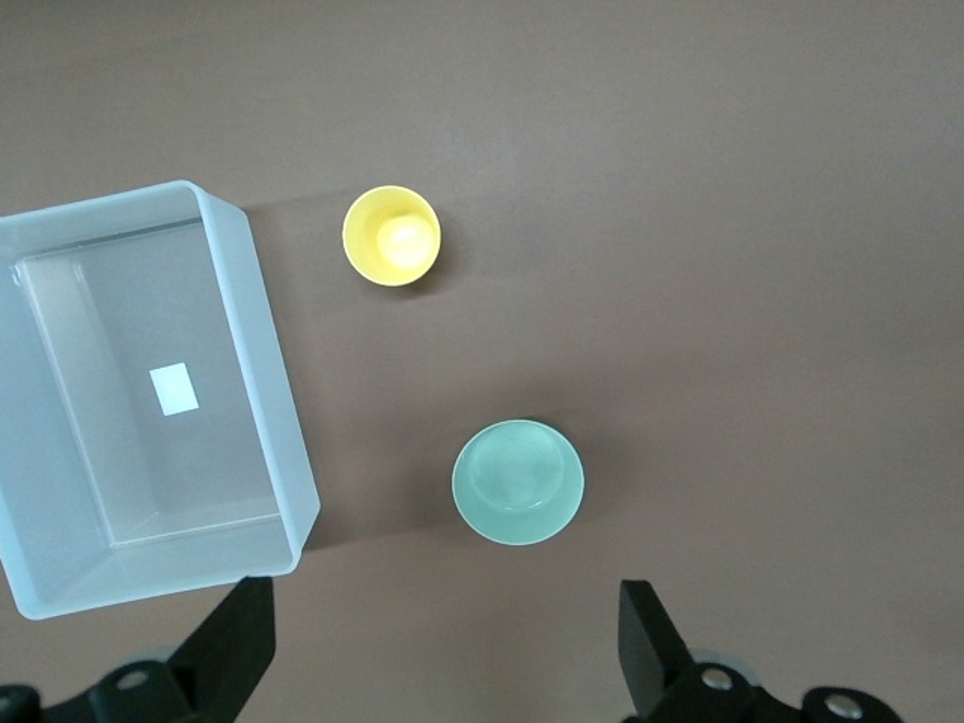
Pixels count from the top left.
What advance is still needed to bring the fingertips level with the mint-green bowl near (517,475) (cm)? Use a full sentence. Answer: Projected onto the approach axis, the distance from the fingertips to the mint-green bowl near (517,475) comes to 40.8 cm.
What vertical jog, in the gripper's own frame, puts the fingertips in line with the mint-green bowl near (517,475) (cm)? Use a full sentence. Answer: In the tool frame, the vertical correction needed to align with the mint-green bowl near (517,475) is 8.0 cm down.
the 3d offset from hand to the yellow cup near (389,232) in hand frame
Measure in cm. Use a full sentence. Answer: In the end effector's own frame, reaching the yellow cup near (389,232) takes a move of 7.9 cm left, 15.2 cm up and 38.1 cm forward.
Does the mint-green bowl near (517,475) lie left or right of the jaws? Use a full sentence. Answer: To center on the mint-green bowl near (517,475), the arm must translate right.
